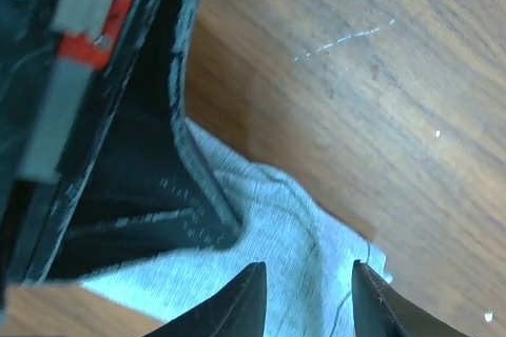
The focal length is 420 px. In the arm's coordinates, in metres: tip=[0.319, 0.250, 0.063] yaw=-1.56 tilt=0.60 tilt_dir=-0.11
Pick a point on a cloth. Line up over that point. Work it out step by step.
Cloth: at (309, 252)
Spot straight below the gripper: (302, 238)
Gap right in the image: about 0.003 m
Gap up in the image: about -0.007 m
Image right, in the arm's axes = (cos(yaw), sin(yaw)) = (cos(-1.56), sin(-1.56)) = (0.011, -1.000)
Image up, in the arm's axes = (-sin(yaw), cos(yaw)) = (1.000, 0.011)
Move = gap right * image right + gap up * image up = 0.003 * (0.011, -1.000) + (-0.007) * (1.000, 0.011) = (-0.007, -0.003) m
Target = tip + move = (0.319, 0.250) + (-0.007, -0.003) = (0.312, 0.247) m
Distance to move = sqrt((-0.007)^2 + (-0.003)^2) = 0.008 m
Lined up before moving (within 0.02 m)? 0.008 < 0.02, so yes
